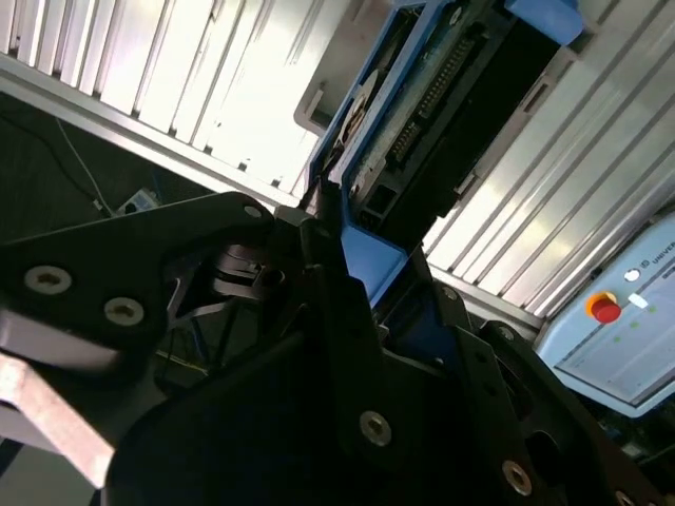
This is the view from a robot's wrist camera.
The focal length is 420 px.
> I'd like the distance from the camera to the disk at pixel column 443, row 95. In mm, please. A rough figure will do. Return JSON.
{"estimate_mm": 106}
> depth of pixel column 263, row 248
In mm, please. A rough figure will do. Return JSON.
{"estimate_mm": 106}
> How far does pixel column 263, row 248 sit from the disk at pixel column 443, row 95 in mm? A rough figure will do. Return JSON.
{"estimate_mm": 60}
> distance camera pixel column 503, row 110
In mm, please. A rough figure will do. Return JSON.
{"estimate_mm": 103}
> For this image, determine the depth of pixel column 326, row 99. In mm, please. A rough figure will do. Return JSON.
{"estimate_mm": 417}
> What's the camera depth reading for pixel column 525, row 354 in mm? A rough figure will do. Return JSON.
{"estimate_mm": 111}
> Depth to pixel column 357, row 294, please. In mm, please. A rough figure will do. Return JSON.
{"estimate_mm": 91}
